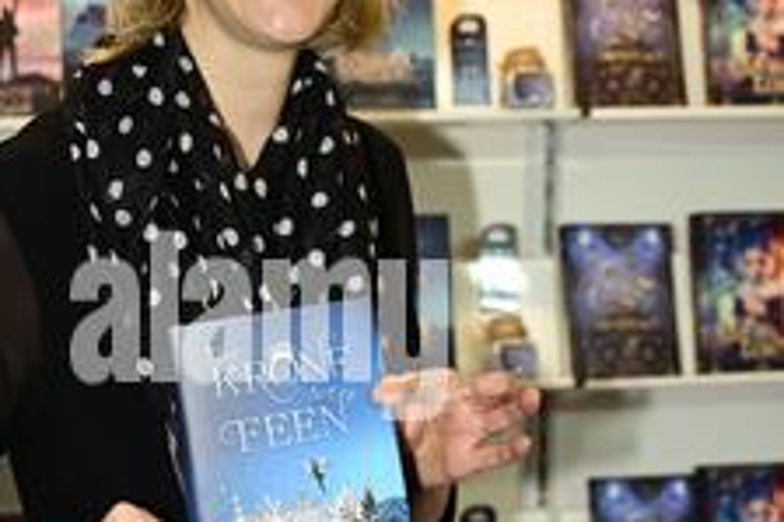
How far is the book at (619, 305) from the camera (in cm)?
277.9
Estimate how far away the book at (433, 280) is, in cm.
268.8
